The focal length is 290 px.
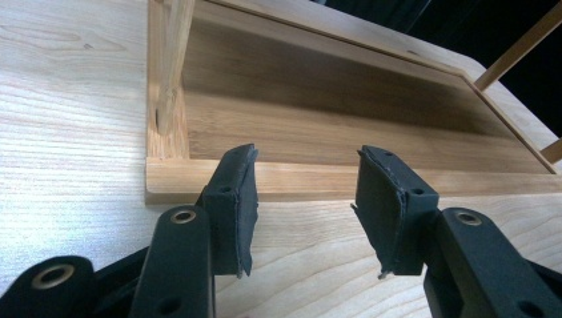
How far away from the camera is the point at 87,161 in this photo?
0.440ft

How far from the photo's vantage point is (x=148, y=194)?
12.9cm

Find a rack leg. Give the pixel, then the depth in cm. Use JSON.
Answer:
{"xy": [168, 80], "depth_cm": 12.6}

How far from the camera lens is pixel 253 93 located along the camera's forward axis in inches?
8.24

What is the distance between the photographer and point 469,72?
19.80 inches

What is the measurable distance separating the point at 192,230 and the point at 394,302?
133 mm

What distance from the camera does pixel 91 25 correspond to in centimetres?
19.3

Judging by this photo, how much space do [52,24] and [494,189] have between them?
365 mm

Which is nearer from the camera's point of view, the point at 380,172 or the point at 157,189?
the point at 380,172

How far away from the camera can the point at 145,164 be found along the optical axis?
0.135 m

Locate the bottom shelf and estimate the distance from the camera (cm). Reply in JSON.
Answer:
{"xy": [332, 133], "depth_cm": 21.8}

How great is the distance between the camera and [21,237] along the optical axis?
0.106m

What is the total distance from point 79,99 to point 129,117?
1.05 inches

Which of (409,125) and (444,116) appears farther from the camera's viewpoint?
(444,116)

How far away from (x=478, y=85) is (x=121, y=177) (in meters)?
0.487

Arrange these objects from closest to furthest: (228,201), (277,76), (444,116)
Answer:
(228,201), (277,76), (444,116)

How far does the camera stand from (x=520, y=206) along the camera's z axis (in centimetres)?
27.5

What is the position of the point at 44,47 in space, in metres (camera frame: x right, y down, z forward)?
(-0.136, -0.065, 0.166)

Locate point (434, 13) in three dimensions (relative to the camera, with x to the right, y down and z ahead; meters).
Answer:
(0.751, -0.709, 1.402)
